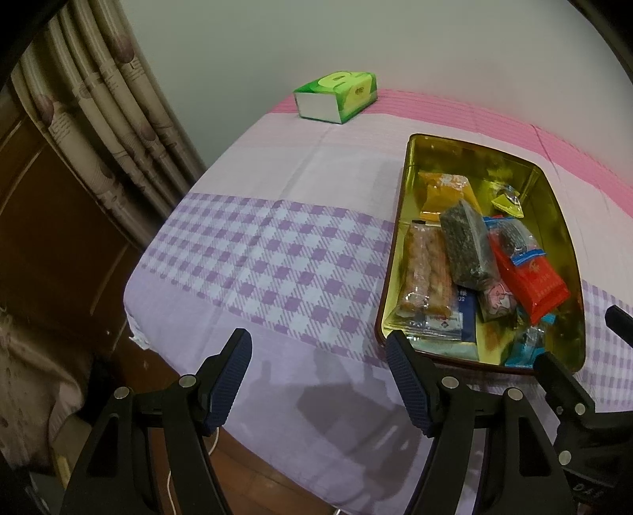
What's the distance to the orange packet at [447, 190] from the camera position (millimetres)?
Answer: Roughly 205 millimetres from the viewpoint.
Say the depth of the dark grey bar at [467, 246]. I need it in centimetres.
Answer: Maybe 14.6 centimetres.
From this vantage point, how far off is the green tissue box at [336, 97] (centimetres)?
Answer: Close to 31.6 centimetres.
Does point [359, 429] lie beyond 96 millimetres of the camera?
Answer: Yep
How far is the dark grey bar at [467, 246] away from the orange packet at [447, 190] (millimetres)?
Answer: Around 86 millimetres.
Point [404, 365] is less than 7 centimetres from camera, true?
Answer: Nope
